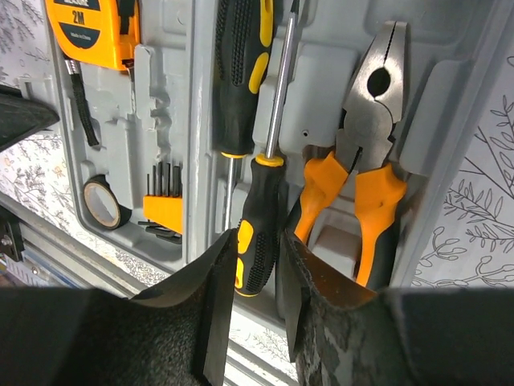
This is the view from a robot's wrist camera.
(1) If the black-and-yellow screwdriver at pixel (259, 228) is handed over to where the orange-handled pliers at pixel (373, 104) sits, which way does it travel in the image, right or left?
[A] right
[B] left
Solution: [A]
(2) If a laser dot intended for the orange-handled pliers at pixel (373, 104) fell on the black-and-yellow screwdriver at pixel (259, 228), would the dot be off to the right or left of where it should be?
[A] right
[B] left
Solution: [B]
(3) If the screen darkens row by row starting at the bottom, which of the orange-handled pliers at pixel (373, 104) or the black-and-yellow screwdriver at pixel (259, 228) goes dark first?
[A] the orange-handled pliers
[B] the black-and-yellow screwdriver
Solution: [B]
